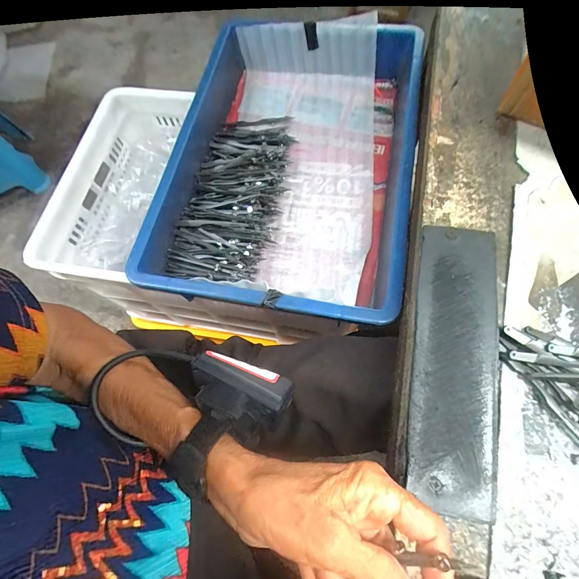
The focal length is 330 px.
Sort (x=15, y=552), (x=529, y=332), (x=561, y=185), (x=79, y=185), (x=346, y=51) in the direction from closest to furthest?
(x=15, y=552) < (x=529, y=332) < (x=561, y=185) < (x=346, y=51) < (x=79, y=185)

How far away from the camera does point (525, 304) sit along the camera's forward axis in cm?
26.4

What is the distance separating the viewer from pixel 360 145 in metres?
0.461

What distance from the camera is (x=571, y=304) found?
26.1cm

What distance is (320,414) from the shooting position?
0.981ft

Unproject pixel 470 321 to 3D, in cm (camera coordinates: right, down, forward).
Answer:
(14.0, 2.4, 25.1)

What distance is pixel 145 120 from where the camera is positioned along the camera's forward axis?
54.8 centimetres

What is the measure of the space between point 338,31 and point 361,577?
0.566m

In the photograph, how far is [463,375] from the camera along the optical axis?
239 mm

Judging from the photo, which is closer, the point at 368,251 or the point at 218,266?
the point at 218,266

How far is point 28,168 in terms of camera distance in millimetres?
1024

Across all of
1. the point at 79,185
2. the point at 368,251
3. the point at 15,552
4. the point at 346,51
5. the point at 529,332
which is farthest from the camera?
the point at 79,185

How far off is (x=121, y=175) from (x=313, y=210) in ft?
1.198

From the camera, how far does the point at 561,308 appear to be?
10.28 inches

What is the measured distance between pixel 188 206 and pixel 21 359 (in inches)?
10.16

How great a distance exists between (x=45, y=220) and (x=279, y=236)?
1.148 feet

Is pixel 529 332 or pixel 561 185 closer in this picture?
pixel 529 332

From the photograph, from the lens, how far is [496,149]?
0.318 metres

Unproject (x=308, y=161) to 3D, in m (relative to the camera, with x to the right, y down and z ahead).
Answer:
(0.026, -0.181, 0.462)

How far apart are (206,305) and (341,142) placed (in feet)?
1.033

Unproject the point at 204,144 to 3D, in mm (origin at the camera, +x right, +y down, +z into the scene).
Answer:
(-119, -203, 456)

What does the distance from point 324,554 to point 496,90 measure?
42.4 centimetres
